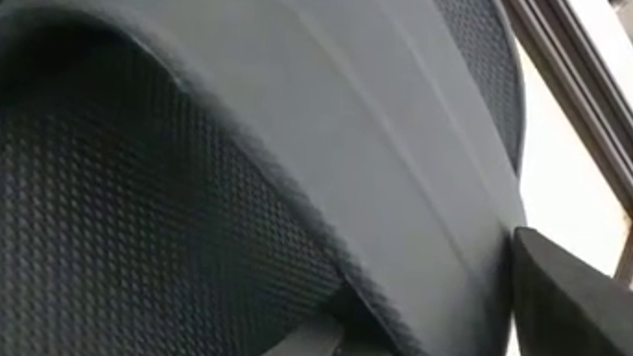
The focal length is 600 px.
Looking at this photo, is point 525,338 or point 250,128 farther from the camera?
point 525,338

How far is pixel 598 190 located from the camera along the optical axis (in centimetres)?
47.9

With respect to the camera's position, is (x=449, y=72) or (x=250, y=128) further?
(x=449, y=72)

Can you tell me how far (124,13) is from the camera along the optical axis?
0.071 meters

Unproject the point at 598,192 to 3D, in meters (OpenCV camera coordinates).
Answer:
(0.239, 0.013, 0.478)

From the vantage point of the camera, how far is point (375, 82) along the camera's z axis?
0.286ft

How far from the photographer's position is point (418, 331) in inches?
2.84

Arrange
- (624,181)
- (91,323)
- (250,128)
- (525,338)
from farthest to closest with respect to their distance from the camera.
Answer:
(624,181) > (91,323) > (525,338) > (250,128)

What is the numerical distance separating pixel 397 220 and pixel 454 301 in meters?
0.014

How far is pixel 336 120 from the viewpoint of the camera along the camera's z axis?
0.079 m

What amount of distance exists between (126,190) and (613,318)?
90 mm

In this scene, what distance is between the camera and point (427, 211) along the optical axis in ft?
0.274

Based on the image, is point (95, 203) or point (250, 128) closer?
point (250, 128)

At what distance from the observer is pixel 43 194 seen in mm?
113

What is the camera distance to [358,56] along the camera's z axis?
8.7 centimetres

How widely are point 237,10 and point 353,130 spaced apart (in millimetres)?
21

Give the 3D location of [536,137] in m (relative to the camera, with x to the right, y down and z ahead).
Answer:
(0.170, -0.031, 0.444)

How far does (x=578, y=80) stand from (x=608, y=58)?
0.093 m

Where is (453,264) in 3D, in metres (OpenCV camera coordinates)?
(0.019, 0.012, 0.083)

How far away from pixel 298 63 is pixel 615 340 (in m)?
0.051

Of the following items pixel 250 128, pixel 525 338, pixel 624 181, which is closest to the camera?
pixel 250 128

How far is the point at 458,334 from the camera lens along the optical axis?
7.8 cm

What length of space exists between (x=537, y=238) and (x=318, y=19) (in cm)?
5.0
